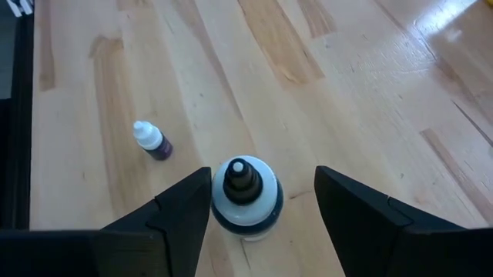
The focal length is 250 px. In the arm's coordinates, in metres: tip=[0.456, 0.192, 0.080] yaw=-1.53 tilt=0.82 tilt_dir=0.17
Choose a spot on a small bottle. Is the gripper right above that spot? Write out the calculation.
Small bottle: pixel (152, 141)
Going straight down, the gripper lands at: (269, 180)
Error right in the image ≈ -0.085 m
Error up in the image ≈ 0.046 m
Image right, in the arm's axes = (cos(yaw), sin(yaw)) = (cos(-1.53), sin(-1.53)) = (0.041, -0.999)
Image up, in the arm's axes = (-sin(yaw), cos(yaw)) = (0.999, 0.041)
Move = error right · image right + error up · image up = -0.085 · (0.041, -0.999) + 0.046 · (0.999, 0.041) = (0.042, 0.087) m
New position = tip + move = (0.456, 0.192) + (0.042, 0.087) = (0.498, 0.279) m
Length of the move = √(0.042² + 0.087²) = 0.097 m
Lined up (within 0.02 m)? 0.097 ≥ 0.02, so no
